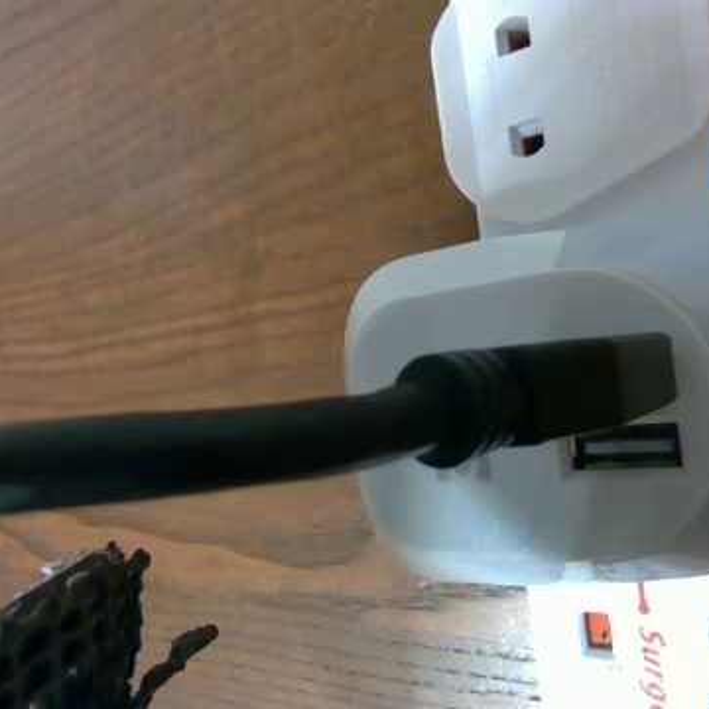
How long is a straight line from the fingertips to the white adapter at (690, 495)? 42 mm.
